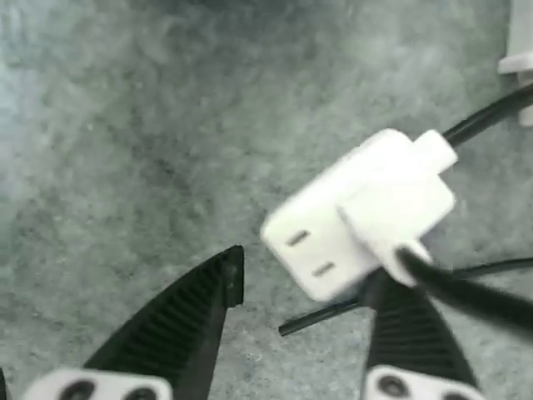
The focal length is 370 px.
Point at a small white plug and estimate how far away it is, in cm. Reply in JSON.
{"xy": [321, 235], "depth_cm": 10.6}
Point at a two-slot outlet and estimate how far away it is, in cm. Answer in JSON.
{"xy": [304, 233], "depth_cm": 10.6}
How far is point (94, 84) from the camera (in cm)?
11.3
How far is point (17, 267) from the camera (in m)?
0.14
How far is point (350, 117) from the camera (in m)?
0.11
